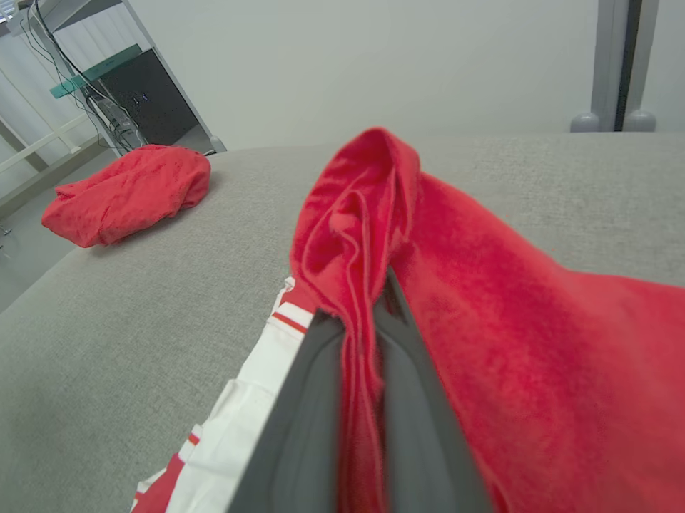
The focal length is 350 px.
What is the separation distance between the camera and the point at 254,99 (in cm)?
88.1

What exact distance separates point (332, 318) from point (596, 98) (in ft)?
1.974

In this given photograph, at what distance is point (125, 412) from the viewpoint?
23.2 centimetres

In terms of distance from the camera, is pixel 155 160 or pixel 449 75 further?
pixel 449 75

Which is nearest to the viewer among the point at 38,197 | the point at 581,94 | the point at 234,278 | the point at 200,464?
the point at 200,464

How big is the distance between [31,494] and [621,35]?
0.746m

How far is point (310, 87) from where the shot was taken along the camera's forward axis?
0.758 m

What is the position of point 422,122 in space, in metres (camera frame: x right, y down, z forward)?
(0.155, -0.262, 0.668)

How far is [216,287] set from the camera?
0.285 m

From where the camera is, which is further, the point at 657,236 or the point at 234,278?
the point at 234,278

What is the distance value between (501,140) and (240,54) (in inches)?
27.61

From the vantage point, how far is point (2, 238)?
2311 millimetres

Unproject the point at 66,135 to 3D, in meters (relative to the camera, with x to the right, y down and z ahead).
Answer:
(-2.210, -0.977, 2.860)

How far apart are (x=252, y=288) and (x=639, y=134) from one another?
13.01 inches

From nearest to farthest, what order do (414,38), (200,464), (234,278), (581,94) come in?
(200,464) → (234,278) → (581,94) → (414,38)

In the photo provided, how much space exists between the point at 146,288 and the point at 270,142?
2.412ft

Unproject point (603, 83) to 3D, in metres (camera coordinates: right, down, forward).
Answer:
(0.374, -0.249, 0.462)

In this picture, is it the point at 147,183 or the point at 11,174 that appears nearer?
the point at 147,183

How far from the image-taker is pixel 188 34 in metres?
0.840

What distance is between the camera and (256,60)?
78.4 cm

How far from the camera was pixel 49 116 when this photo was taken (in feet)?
9.076

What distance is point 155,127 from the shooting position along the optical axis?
210.3cm

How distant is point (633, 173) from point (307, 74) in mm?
671
